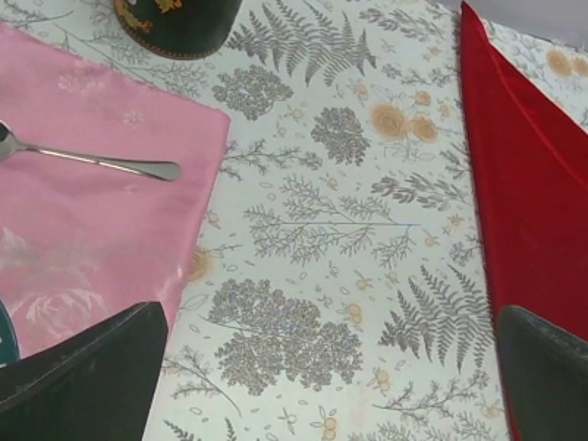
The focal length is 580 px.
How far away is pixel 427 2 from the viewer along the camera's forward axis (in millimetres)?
658

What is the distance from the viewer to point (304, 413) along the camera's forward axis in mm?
433

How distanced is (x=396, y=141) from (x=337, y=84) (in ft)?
0.261

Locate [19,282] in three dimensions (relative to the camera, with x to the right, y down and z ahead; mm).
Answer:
(-184, 42, 397)

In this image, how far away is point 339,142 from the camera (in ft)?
1.768

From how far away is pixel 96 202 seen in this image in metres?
0.436

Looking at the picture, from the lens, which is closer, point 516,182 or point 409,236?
point 409,236

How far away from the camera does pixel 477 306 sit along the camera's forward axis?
52.6 centimetres

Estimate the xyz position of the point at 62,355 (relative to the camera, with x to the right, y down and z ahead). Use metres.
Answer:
(-0.042, 0.025, 0.106)

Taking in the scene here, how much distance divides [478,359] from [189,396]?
0.852 feet

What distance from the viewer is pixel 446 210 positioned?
0.555 meters

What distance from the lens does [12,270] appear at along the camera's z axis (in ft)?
1.308

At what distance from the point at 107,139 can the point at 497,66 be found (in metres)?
0.443

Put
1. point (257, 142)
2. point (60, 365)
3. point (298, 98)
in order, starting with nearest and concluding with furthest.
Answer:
point (60, 365), point (257, 142), point (298, 98)

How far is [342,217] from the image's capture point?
510mm

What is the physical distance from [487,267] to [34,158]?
0.404 metres

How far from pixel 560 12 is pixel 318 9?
0.320 metres

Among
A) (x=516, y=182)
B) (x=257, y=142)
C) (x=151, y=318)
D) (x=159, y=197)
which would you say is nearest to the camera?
(x=151, y=318)

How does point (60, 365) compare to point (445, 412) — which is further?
point (445, 412)

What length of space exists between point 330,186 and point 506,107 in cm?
25.4

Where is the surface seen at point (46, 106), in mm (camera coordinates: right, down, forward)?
(-183, -84, 444)

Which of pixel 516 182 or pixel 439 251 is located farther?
pixel 516 182

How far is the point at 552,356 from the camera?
4.29 inches
